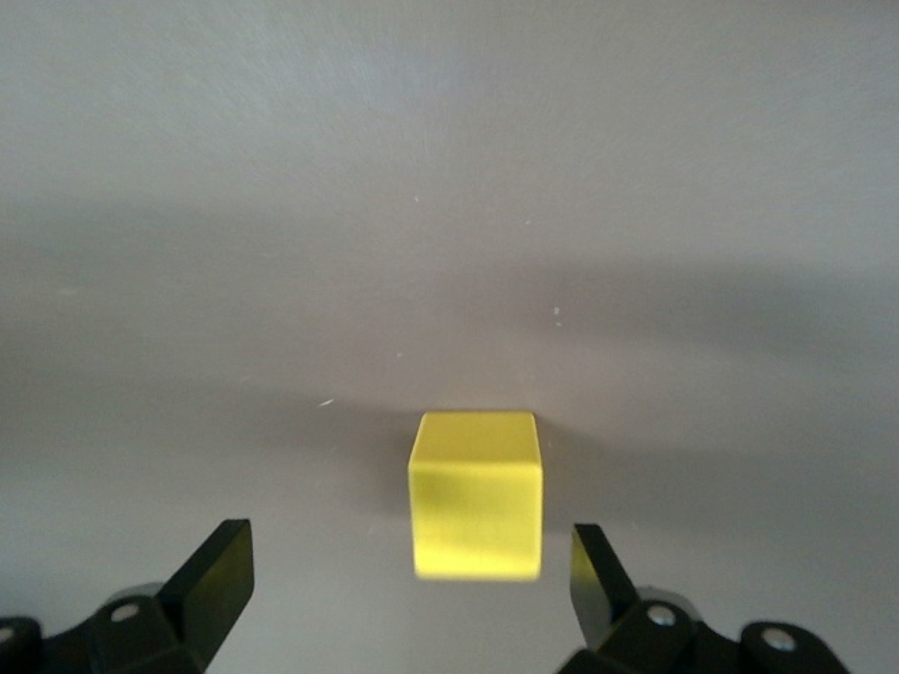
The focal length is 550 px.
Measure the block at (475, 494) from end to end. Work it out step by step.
Actual size ≈ 6.7 cm
Edges: (475, 412), (475, 579)
Size in pixels = 579 - 412 = 167 px
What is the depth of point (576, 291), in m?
0.224
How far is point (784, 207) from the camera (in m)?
0.206
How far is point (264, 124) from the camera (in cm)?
21.8
